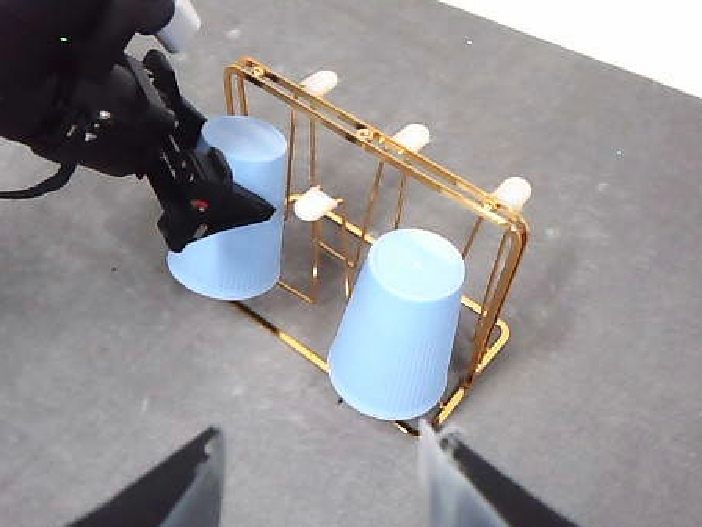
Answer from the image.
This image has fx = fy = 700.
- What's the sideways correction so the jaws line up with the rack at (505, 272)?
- Right by 10.0 centimeters
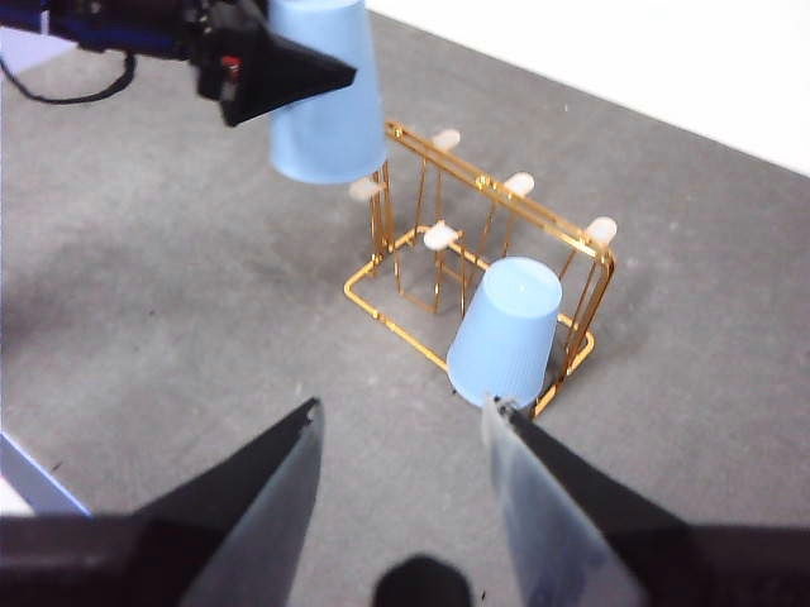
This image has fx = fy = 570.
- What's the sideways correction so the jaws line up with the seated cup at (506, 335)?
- Right by 6.5 centimeters
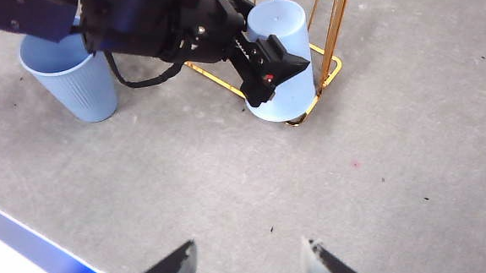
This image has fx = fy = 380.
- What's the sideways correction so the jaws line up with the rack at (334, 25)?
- Right by 8.2 centimeters
